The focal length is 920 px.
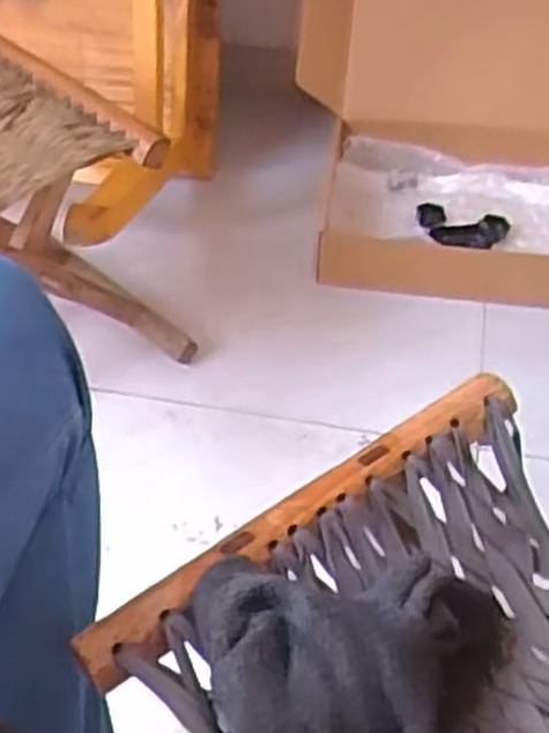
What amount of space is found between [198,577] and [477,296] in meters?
0.699

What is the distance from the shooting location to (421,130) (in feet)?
4.240

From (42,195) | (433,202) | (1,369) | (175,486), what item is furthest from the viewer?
(433,202)

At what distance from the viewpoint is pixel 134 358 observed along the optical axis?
1.054 meters

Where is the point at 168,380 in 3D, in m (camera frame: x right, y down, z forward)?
(-0.121, 0.016, 1.052)

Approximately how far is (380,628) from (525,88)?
0.961 meters

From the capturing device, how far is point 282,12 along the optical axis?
4.448 ft

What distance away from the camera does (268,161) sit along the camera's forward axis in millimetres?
1276

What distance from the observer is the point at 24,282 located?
517 mm

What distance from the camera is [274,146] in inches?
50.18

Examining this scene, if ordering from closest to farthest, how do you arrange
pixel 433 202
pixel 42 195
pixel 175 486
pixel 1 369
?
1. pixel 1 369
2. pixel 42 195
3. pixel 175 486
4. pixel 433 202

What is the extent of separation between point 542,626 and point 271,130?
2.934 feet

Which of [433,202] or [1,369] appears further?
[433,202]

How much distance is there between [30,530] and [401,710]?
0.206 meters

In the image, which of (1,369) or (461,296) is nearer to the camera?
(1,369)

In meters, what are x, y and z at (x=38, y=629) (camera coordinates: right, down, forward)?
(-0.127, 0.141, 0.501)

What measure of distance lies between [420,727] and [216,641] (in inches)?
4.21

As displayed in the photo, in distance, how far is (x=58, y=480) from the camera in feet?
1.640

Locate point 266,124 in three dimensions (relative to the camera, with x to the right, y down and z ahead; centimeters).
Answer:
(-1.1, -33.5, 127.3)

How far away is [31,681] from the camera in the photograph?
1.630 ft

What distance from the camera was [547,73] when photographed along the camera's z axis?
121.5 centimetres

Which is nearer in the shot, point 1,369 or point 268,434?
point 1,369

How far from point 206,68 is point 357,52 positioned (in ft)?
0.711
